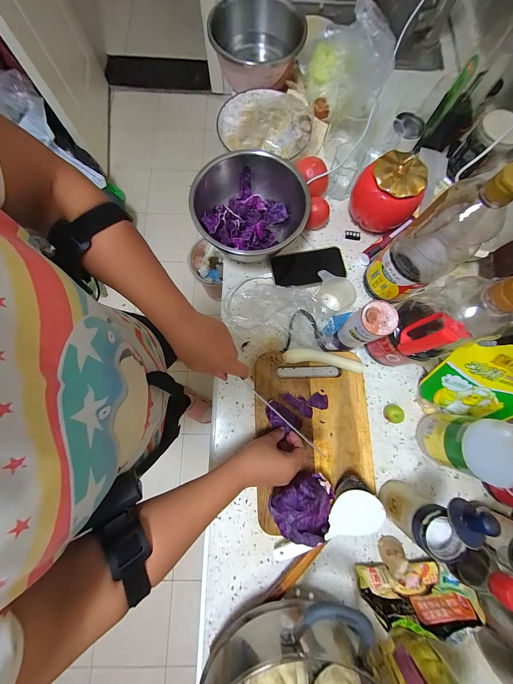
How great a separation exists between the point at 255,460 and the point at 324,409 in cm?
16.3

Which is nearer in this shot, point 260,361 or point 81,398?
point 81,398

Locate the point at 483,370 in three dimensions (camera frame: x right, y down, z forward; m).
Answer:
(0.349, 0.044, 0.376)

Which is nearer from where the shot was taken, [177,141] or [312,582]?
[312,582]

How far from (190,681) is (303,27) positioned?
2.34 m

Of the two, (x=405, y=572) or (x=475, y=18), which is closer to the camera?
(x=405, y=572)

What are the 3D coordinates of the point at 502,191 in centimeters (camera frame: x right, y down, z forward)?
(26.6, -16.3, 26.4)

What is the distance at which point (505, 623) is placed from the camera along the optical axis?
363mm

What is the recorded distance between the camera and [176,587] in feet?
3.61

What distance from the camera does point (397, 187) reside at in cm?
44.7

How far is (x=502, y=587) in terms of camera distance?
0.30 m

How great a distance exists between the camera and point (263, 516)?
15.87 inches

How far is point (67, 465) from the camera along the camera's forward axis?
0.575 ft

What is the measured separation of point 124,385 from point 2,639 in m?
0.17

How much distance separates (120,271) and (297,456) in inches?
13.55

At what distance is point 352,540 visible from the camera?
42.0cm

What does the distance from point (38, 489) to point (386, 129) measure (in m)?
0.78

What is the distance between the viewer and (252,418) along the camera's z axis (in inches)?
17.85

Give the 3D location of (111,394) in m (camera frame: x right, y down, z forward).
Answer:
(-0.141, 0.051, 0.237)

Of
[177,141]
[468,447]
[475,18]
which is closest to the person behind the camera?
[468,447]

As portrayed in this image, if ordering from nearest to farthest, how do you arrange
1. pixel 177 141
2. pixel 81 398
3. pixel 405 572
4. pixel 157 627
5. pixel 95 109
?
pixel 81 398
pixel 405 572
pixel 157 627
pixel 95 109
pixel 177 141

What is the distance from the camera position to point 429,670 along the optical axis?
38.5 cm

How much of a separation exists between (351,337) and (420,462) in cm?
27.1
